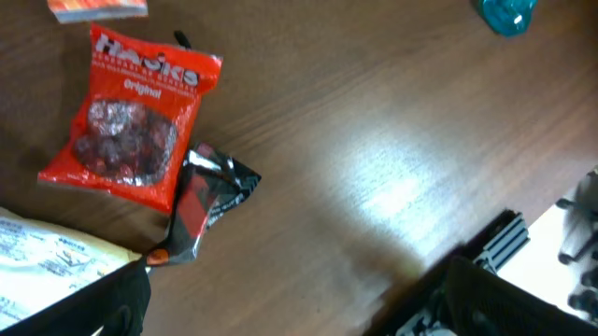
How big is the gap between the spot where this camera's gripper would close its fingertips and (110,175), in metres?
0.25

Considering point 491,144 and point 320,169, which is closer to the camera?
point 320,169

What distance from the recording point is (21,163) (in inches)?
10.74

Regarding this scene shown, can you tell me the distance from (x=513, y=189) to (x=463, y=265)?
0.54 m

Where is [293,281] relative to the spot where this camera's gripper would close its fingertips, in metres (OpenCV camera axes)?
(-0.007, 0.109, 0.289)

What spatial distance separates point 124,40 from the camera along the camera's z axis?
0.884 feet

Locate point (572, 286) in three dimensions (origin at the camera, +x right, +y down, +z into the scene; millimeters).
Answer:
(1955, 844, 2157)

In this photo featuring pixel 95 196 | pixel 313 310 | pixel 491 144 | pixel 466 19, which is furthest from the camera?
pixel 491 144

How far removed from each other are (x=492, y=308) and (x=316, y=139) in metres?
0.31

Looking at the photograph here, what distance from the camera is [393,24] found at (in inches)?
15.74

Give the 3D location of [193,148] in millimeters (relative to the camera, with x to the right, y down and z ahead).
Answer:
(-113, -21, 323)

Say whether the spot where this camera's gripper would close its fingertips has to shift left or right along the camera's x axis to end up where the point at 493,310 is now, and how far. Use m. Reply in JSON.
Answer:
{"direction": "right", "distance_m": 0.048}

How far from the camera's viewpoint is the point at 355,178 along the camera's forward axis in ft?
1.32

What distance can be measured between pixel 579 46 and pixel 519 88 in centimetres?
17.5

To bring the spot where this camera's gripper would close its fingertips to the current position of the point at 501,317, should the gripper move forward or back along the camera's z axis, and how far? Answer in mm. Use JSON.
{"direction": "back", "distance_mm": 26}

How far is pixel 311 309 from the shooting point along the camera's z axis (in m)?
0.40

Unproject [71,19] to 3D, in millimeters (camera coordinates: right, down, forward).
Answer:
(-200, -131, 263)

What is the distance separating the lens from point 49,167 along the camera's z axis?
25.8 centimetres

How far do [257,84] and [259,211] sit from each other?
0.481 feet

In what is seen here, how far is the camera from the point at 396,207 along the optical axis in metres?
0.43

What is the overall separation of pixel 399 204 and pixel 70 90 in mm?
407

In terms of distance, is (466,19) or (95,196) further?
(466,19)

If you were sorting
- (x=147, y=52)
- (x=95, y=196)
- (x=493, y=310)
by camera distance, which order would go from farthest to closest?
(x=95, y=196), (x=147, y=52), (x=493, y=310)

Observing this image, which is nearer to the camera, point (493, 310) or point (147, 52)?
point (493, 310)

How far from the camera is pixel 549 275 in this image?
2.06 metres

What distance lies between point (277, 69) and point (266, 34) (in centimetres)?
4.0

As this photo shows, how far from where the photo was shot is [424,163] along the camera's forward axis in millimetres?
441
